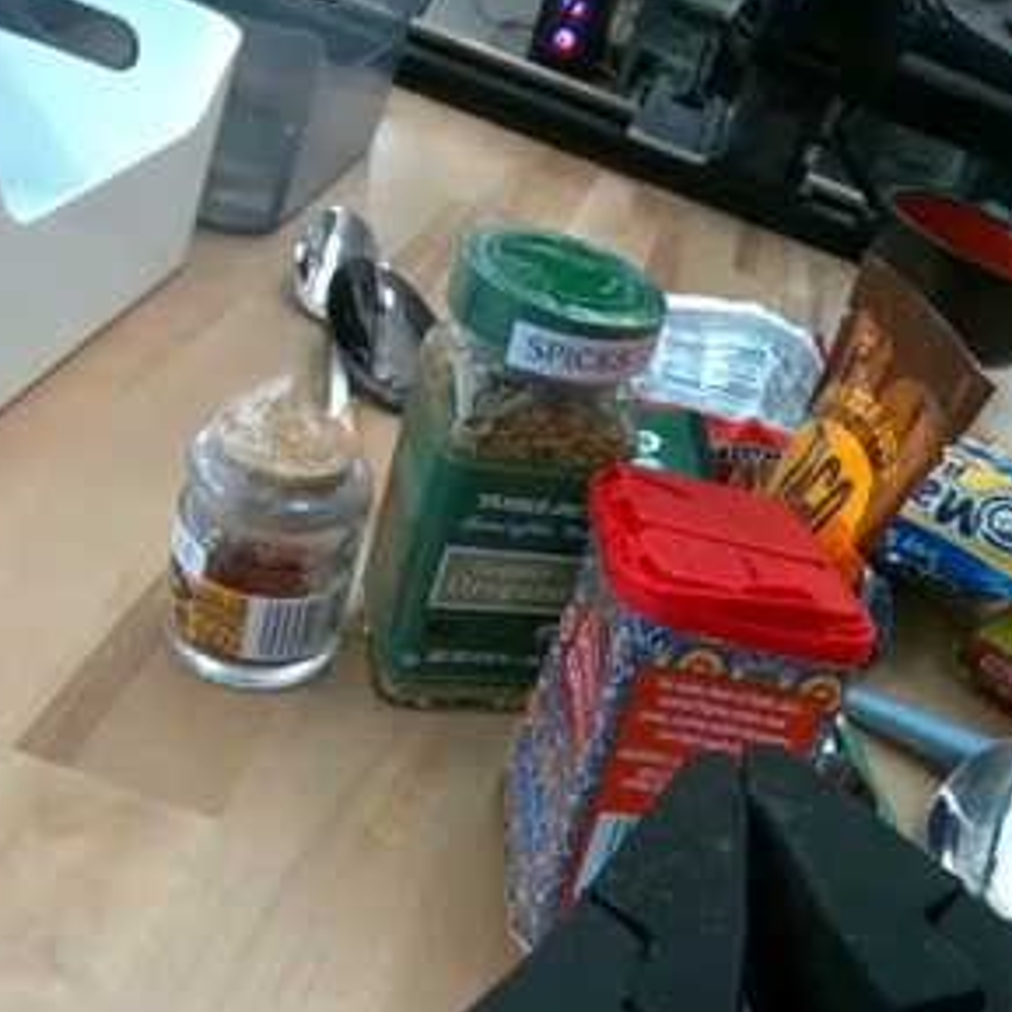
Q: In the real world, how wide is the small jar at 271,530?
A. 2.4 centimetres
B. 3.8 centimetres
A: B
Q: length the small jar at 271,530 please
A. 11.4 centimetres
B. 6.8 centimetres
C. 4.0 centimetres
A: B
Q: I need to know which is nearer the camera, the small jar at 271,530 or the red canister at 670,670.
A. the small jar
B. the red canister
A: B
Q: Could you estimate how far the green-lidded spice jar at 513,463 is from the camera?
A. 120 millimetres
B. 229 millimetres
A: B
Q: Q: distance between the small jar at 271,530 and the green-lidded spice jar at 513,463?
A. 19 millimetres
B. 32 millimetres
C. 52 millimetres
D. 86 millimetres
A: C
